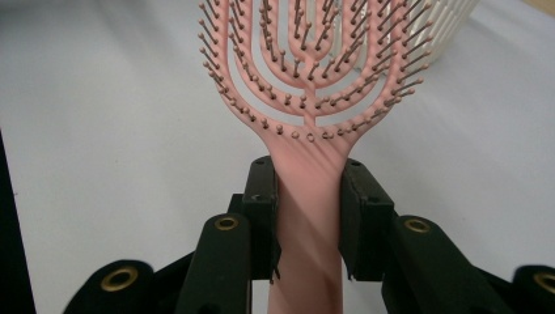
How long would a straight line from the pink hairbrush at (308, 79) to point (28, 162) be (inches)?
10.1 inches
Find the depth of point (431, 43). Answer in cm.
22.4 centimetres
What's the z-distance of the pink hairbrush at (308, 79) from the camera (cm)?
7.4 centimetres
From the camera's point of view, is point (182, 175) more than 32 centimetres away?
no
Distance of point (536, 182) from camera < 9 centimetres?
no
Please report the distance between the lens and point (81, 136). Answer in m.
0.235 metres
